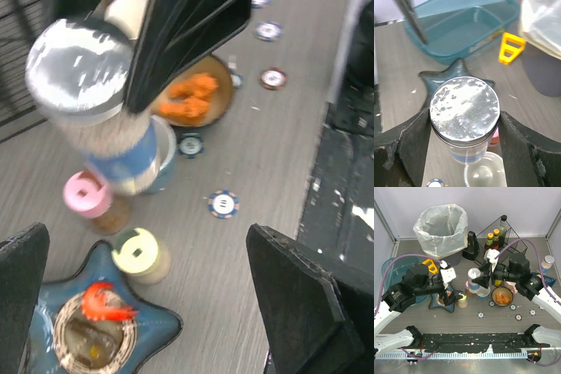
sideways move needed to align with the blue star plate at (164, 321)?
Compared with the fingertips, the blue star plate at (164, 321) sits off to the side by 9 mm right.
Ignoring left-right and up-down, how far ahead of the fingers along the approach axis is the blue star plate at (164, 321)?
The along-axis distance from the fingertips to the blue star plate at (164, 321) works out to 51 mm.
